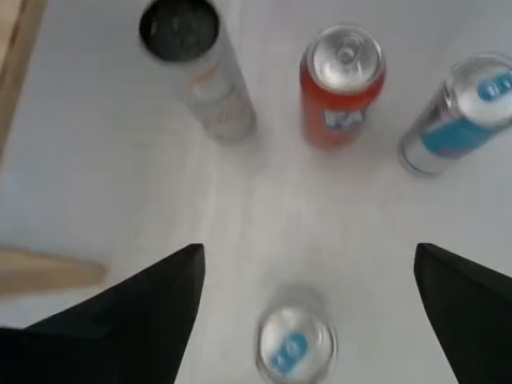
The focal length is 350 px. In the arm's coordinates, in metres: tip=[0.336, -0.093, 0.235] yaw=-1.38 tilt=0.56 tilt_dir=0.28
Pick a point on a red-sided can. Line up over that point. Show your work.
Red-sided can: at (343, 64)
Going straight down, the gripper lands at: (300, 268)
Error right in the picture ≈ 0.031 m
Error up in the picture ≈ 0.136 m
Picture right, in the arm's axes = (cos(yaw), sin(yaw)) = (cos(-1.38), sin(-1.38)) = (0.190, -0.982)
Picture up, in the arm's axes = (-sin(yaw), cos(yaw)) = (0.982, 0.190)
Move = error right × picture right + error up × picture up = 0.031 × (0.190, -0.982) + 0.136 × (0.982, 0.190) = (0.139, -0.005) m
Goal = tip + move = (0.336, -0.093) + (0.139, -0.005) = (0.475, -0.098) m
Length of the move = √(0.139² + (-0.005)²) = 0.139 m
Already lined up (within 0.02 m)? 0.139 ≥ 0.02, so no
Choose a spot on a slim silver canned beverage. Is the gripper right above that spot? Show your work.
Slim silver canned beverage: at (480, 102)
Going straight down, the gripper lands at: (300, 268)
Error right in the picture ≈ 0.115 m
Error up in the picture ≈ 0.100 m
Picture right, in the arm's axes = (cos(yaw), sin(yaw)) = (cos(-1.38), sin(-1.38)) = (0.190, -0.982)
Picture up, in the arm's axes = (-sin(yaw), cos(yaw)) = (0.982, 0.190)
Move = error right × picture right + error up × picture up = 0.115 × (0.190, -0.982) + 0.100 × (0.982, 0.190) = (0.120, -0.094) m
Goal = tip + move = (0.336, -0.093) + (0.120, -0.094) = (0.456, -0.187) m
Length of the move = √(0.120² + (-0.094)²) = 0.152 m
Lined up (within 0.02 m)? 0.152 ≥ 0.02, so no
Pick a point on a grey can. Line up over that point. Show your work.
Grey can: at (296, 340)
Going straight down, the gripper lands at: (300, 268)
Error right in the picture ≈ -0.004 m
Error up in the picture ≈ -0.044 m
Picture right, in the arm's axes = (cos(yaw), sin(yaw)) = (cos(-1.38), sin(-1.38)) = (0.190, -0.982)
Picture up, in the arm's axes = (-sin(yaw), cos(yaw)) = (0.982, 0.190)
Move = error right × picture right + error up × picture up = -0.004 × (0.190, -0.982) + (-0.044) × (0.982, 0.190) = (-0.044, -0.004) m
Goal = tip + move = (0.336, -0.093) + (-0.044, -0.004) = (0.292, -0.097) m
Length of the move = √((-0.044)² + (-0.004)²) = 0.044 m
Already lined up (within 0.02 m)? 0.044 ≥ 0.02, so no
